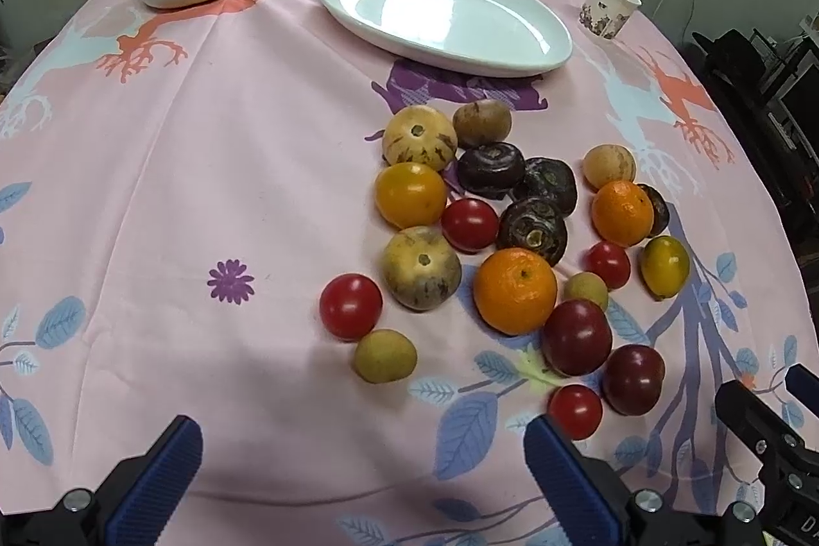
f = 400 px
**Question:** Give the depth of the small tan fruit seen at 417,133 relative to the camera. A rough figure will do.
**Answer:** About 22 cm.

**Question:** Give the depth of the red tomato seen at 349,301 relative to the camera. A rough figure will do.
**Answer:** About 18 cm.

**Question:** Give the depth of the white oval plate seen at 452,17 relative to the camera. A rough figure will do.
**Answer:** About 32 cm.

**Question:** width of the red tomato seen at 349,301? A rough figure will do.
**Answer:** It measures about 3 cm.

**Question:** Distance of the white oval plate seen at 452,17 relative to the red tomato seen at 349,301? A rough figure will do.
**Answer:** Around 34 cm.

